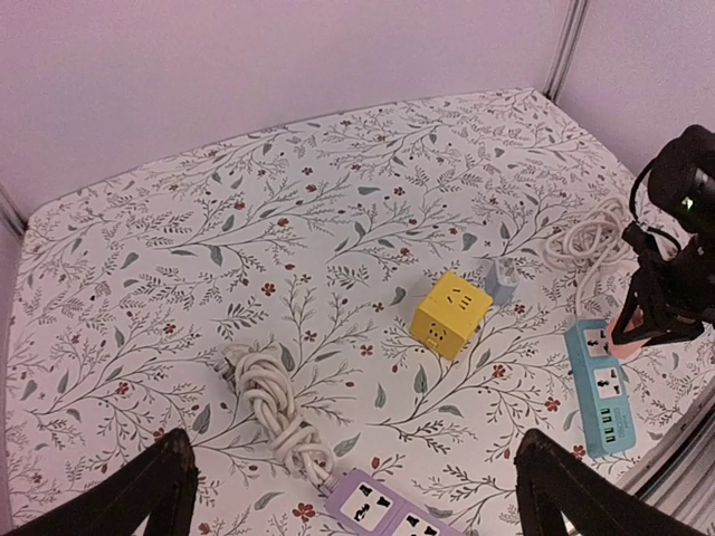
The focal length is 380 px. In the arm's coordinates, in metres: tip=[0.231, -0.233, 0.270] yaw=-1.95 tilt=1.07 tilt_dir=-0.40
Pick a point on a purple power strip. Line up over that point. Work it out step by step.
Purple power strip: at (369, 508)
Spot straight below the gripper: (343, 491)
Offset right in the image: about 0.022 m
Offset up in the image: about -0.015 m
Image right, in the arm's axes = (cos(yaw), sin(yaw)) = (cos(-1.95), sin(-1.95)) = (-0.370, -0.929)
Image up, in the arm's axes = (-sin(yaw), cos(yaw)) = (0.929, -0.370)
Move = offset right * image right + offset up * image up = 0.022 * (-0.370, -0.929) + (-0.015) * (0.929, -0.370) = (-0.022, -0.015) m
Goal = tip + move = (0.231, -0.233) + (-0.022, -0.015) = (0.209, -0.248) m
Length of the move = sqrt((-0.022)^2 + (-0.015)^2) = 0.027 m
Lined up before moving (within 0.02 m)? 0.027 >= 0.02, so no
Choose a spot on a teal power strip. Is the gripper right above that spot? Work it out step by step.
Teal power strip: at (604, 404)
Spot straight below the gripper: (343, 491)
Offset right in the image: about 0.275 m
Offset up in the image: about 0.061 m
Image right, in the arm's axes = (cos(yaw), sin(yaw)) = (cos(-1.95), sin(-1.95)) = (-0.370, -0.929)
Image up, in the arm's axes = (-sin(yaw), cos(yaw)) = (0.929, -0.370)
Move = offset right * image right + offset up * image up = 0.275 * (-0.370, -0.929) + 0.061 * (0.929, -0.370) = (-0.045, -0.278) m
Goal = tip + move = (0.231, -0.233) + (-0.045, -0.278) = (0.186, -0.511) m
Length of the move = sqrt((-0.045)^2 + (-0.278)^2) = 0.282 m
Lined up (within 0.02 m)? 0.282 >= 0.02, so no
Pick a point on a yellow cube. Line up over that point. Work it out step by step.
Yellow cube: at (450, 313)
Spot straight below the gripper: (343, 491)
Offset right in the image: about 0.101 m
Offset up in the image: about 0.162 m
Image right, in the arm's axes = (cos(yaw), sin(yaw)) = (cos(-1.95), sin(-1.95)) = (-0.370, -0.929)
Image up, in the arm's axes = (-sin(yaw), cos(yaw)) = (0.929, -0.370)
Move = offset right * image right + offset up * image up = 0.101 * (-0.370, -0.929) + 0.162 * (0.929, -0.370) = (0.113, -0.154) m
Goal = tip + move = (0.231, -0.233) + (0.113, -0.154) = (0.344, -0.387) m
Length of the move = sqrt(0.113^2 + (-0.154)^2) = 0.191 m
Lined up before moving (within 0.02 m)? 0.191 >= 0.02, so no
